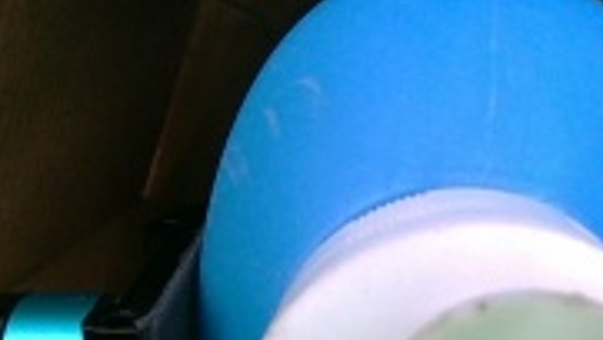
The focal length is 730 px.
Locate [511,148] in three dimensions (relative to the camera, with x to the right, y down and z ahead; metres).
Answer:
(0.022, -0.002, 0.074)

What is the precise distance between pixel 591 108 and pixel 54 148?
110 mm

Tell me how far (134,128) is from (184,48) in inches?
1.48

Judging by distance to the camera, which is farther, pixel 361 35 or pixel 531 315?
pixel 361 35

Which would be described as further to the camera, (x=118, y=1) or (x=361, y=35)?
(x=118, y=1)

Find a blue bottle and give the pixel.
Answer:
(451, 175)

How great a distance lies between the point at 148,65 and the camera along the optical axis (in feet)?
0.650

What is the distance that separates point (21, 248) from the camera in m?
0.153

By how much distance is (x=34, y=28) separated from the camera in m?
0.124

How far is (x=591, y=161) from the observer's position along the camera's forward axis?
0.248 ft

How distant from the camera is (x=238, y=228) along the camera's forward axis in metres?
0.084

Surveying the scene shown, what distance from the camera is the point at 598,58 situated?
0.081 m

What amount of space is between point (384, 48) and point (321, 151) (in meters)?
0.014

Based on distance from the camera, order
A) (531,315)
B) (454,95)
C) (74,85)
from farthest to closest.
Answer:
(74,85) > (454,95) > (531,315)

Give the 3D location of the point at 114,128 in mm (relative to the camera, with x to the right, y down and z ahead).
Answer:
(-47, -10, 188)

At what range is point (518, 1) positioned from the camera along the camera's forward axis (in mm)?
83

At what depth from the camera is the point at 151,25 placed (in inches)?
7.40
